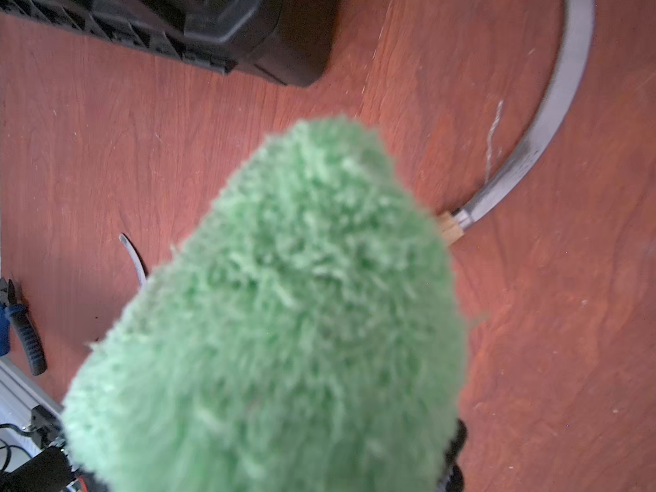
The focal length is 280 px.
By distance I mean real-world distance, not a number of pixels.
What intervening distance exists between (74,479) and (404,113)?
70.5 centimetres

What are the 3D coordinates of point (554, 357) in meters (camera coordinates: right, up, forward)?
(0.160, -0.073, 0.203)

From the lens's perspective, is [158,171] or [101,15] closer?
[101,15]

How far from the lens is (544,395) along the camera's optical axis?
0.687 feet

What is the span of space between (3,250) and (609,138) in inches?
29.27

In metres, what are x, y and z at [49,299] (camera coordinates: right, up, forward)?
(-0.421, -0.076, 0.415)

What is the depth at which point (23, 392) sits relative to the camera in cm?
48.2

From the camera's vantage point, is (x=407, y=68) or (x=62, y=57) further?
(x=62, y=57)

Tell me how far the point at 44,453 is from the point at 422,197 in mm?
663

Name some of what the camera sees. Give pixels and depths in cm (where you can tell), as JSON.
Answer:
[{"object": "rag", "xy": [281, 322]}, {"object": "sickle blade", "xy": [555, 114], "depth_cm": 17.9}]

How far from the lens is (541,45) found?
177 mm

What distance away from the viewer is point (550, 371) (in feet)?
0.674

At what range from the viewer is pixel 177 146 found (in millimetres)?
288

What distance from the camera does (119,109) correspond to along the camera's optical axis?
0.307 m

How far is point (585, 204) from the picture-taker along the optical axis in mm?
183

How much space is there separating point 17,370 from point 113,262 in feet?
1.156

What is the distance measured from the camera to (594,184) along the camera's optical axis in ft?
0.591

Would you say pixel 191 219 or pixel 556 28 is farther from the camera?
pixel 191 219
